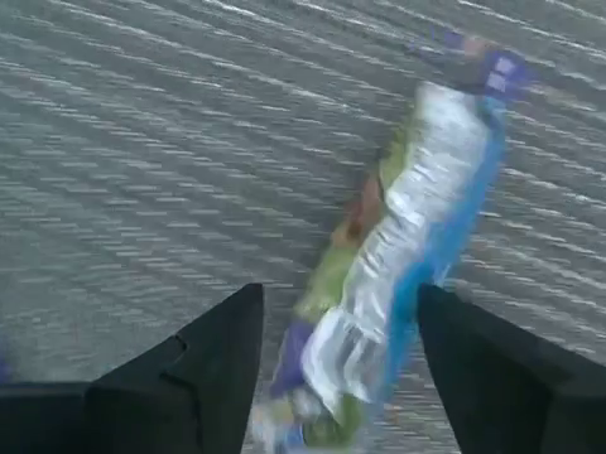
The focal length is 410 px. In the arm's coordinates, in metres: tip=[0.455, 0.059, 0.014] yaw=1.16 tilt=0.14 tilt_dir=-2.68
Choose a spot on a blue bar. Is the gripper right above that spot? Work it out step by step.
Blue bar: pixel (405, 264)
Spot straight below the gripper: (343, 299)
Gap right in the image ≈ 0.015 m
Gap up in the image ≈ 0.011 m
Image right, in the arm's axes = (cos(yaw), sin(yaw)) = (cos(1.16), sin(1.16)) = (0.399, 0.917)
Image up, in the arm's axes = (-sin(yaw), cos(yaw)) = (-0.917, 0.399)
Move = gap right × image right + gap up × image up = 0.015 × (0.399, 0.917) + 0.011 × (-0.917, 0.399) = (-0.004, 0.018) m
Target = tip + move = (0.455, 0.059) + (-0.004, 0.018) = (0.451, 0.077) m
Length of the move = √((-0.004)² + 0.018²) = 0.018 m
Lined up (within 0.02 m)? 0.018 < 0.02, so yes
